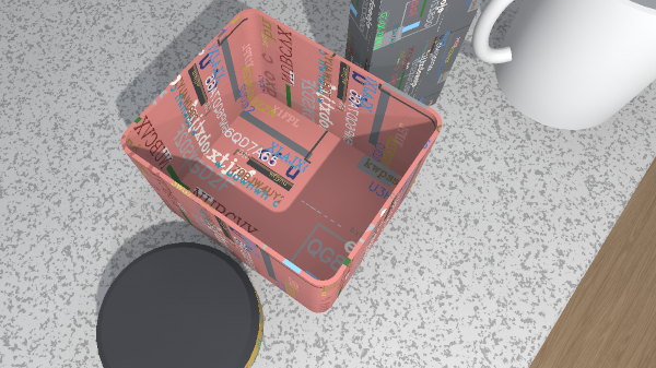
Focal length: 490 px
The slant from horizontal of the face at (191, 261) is 0°.
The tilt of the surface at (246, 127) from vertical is 90°.
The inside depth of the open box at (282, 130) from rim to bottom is 0.080 metres.
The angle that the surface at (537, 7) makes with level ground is 89°.
